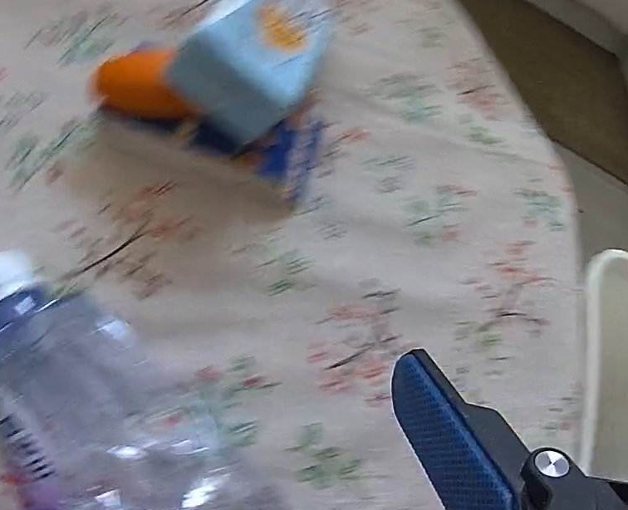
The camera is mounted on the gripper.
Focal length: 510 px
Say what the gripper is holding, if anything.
Nothing visible
How far back from the lens is the spot at (274, 153), in centimeters? Leave out the unit.
23.3
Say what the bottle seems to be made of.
Clear plastic
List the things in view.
Clear bottle, light blue block-shaped item, orange object, dark blue patterned item, floral cloth, pale bin-like object, gripper finger
From the camera, how far is the spot at pixel (56, 193), in centimeters? Leave out the unit.
20.8
